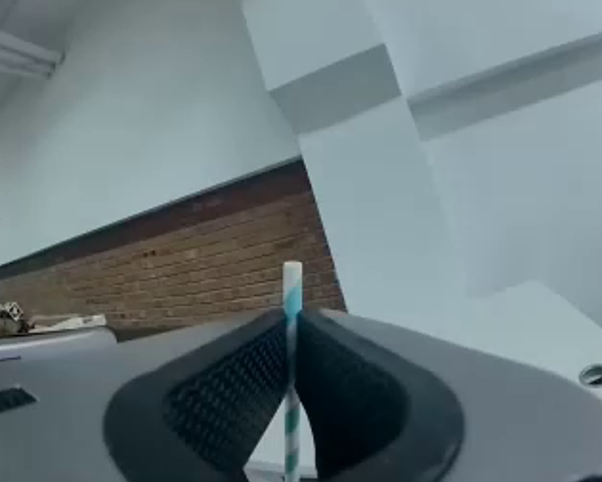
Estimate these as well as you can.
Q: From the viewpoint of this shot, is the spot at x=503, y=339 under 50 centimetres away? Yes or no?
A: no
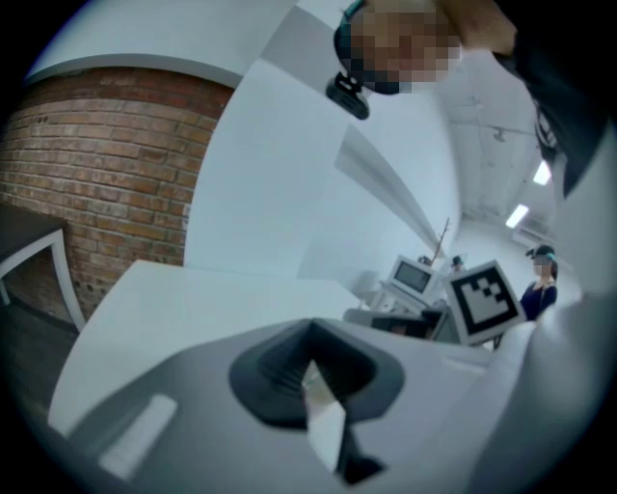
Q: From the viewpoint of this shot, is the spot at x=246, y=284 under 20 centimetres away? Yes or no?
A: no
